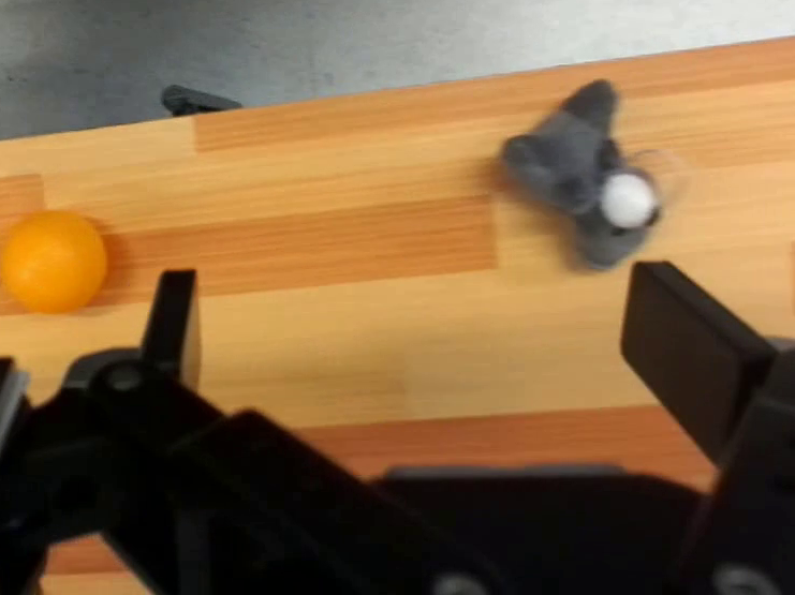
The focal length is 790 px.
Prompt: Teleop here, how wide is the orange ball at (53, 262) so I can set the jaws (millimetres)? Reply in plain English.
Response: The orange ball at (53, 262): about 43 mm.

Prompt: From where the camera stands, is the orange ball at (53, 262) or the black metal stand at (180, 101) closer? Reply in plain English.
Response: The orange ball is closer to the camera.

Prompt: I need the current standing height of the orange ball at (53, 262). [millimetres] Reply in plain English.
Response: I'd say 21 mm.

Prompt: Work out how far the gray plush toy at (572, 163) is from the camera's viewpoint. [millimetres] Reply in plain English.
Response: Roughly 276 mm.

